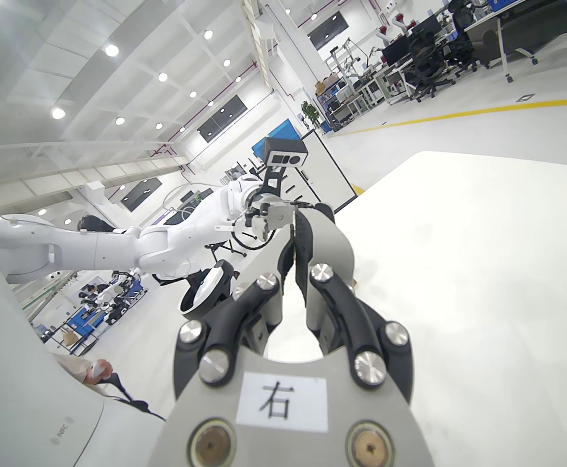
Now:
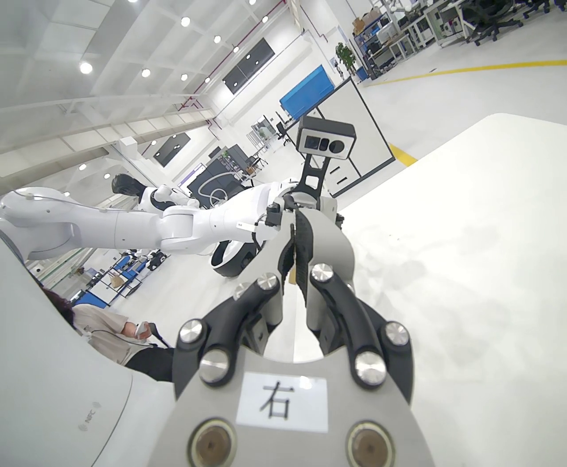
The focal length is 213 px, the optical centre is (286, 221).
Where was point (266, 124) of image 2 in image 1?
[239, 169]
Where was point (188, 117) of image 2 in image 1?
[160, 163]
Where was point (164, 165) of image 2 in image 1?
[131, 210]
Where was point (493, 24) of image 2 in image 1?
[431, 84]
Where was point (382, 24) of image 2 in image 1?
[339, 86]
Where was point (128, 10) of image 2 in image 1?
[107, 63]
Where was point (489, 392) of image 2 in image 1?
[420, 348]
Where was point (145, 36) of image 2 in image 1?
[125, 87]
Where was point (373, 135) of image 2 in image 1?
[337, 177]
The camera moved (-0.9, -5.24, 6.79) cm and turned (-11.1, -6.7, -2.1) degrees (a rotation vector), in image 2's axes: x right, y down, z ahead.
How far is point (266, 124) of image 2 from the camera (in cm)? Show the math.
In image 1: (239, 169)
Lens distortion: small
Corrected for the turn = (239, 169) rotated by (11.1, 6.7, 2.1) degrees = (265, 123)
Disparity in x = 265 - 266 = -1 px, too small to triangulate
Depth ≈ 566.0 cm
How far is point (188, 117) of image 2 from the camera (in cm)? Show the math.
In image 1: (160, 163)
Lens distortion: small
Corrected for the turn = (160, 163) rotated by (11.1, 6.7, 2.1) degrees = (187, 116)
Disparity in x = 187 - 188 = -1 px, too small to triangulate
Depth ≈ 578.2 cm
